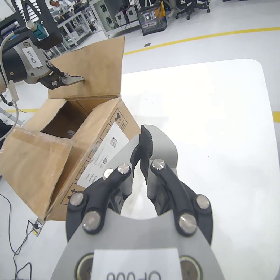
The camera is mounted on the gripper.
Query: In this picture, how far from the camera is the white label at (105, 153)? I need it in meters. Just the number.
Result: 0.268
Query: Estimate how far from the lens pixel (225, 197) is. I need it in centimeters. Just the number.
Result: 23.8
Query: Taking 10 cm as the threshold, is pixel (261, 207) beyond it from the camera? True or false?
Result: True.
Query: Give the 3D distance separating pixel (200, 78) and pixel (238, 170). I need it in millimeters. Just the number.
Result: 325
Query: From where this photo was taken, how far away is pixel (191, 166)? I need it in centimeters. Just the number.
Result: 29.2
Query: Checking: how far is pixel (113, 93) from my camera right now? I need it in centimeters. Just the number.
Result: 27.3
